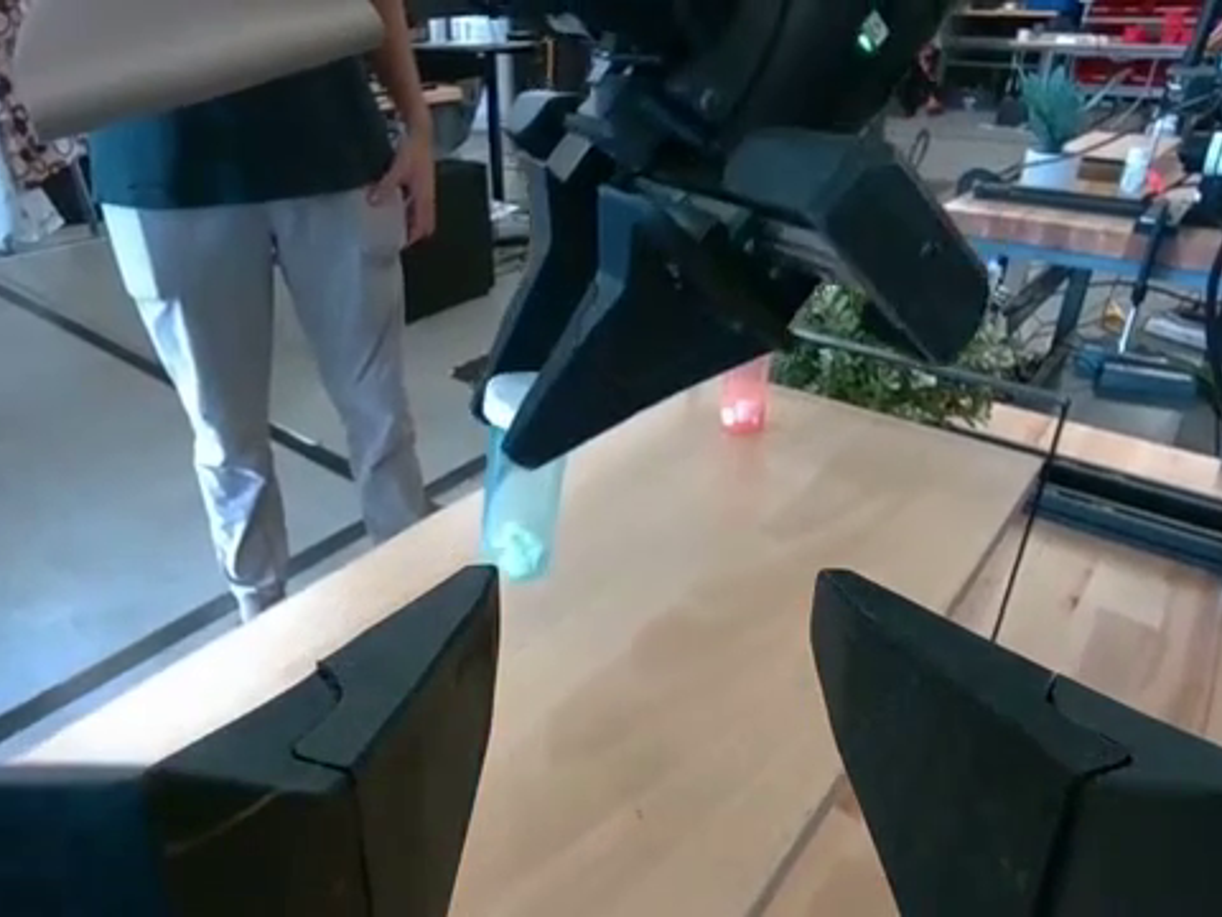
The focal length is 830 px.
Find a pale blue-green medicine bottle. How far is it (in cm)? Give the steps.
Pixel: (520, 487)
Endpoints: (488, 475), (562, 477)
Apparent size = sqrt((562 - 488)**2 + (477 - 475)**2) = 74 px
Actual size ~ 2.1 cm
Distance from the camera = focal length * actual size / apparent size = 830 * 2.1 / 74 = 23.6 cm
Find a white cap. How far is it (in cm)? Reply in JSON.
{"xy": [507, 385], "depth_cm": 23.1}
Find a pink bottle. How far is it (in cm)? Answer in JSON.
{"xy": [752, 393], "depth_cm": 41.4}
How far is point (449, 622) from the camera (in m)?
0.086
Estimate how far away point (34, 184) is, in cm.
421.7
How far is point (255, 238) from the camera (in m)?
1.187
